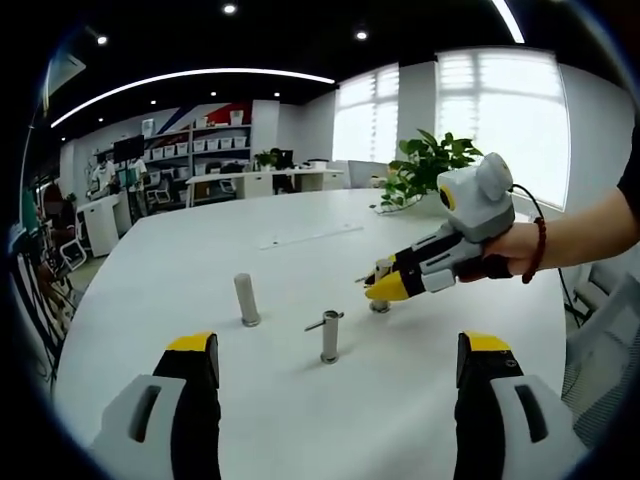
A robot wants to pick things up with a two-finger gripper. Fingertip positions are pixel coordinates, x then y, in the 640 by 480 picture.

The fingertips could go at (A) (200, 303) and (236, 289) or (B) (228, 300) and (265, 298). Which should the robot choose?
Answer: B

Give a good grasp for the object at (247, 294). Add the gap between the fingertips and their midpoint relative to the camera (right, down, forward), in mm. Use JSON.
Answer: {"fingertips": [[230, 302], [263, 296]], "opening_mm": 41, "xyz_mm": [-100, 66, 225]}

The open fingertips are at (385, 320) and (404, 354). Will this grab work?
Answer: No

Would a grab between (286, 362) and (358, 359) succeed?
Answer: No

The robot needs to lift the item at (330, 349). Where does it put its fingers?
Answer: [[302, 324], [344, 353]]

